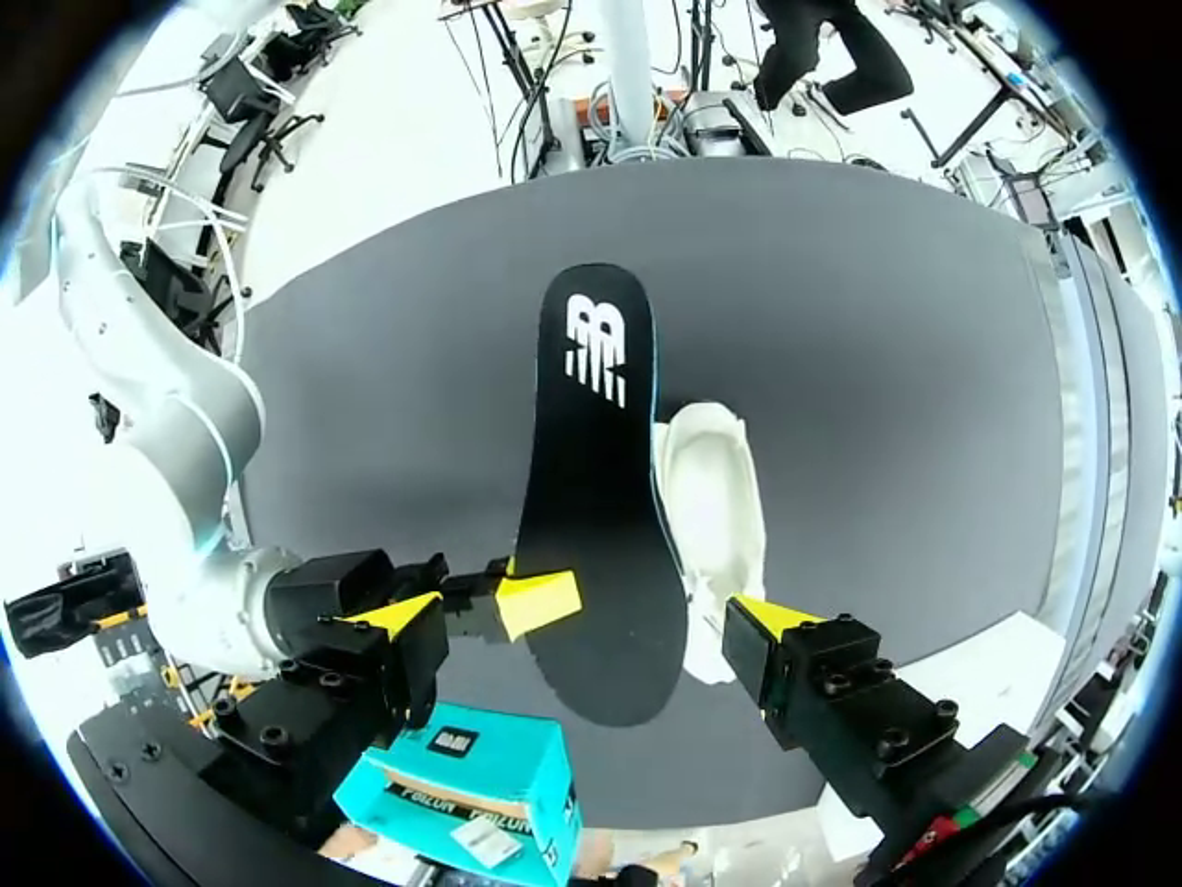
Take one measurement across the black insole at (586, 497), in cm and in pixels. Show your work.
True size ≈ 6.2 cm
Opposite edges: (525, 505), (655, 490)
Apparent size = sqrt((655 - 525)^2 + (505 - 490)^2) = 131 px
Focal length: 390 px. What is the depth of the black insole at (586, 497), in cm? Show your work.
Depth = focal length * true size / apparent size = 390 * 6.2 / 131 = 18.5 cm
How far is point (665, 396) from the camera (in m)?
0.386
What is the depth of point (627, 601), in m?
0.185
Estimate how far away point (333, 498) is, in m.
0.471
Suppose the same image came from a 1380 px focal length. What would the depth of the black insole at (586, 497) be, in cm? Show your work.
Depth = focal length * true size / apparent size = 1380 * 6.2 / 131 = 65.3 cm
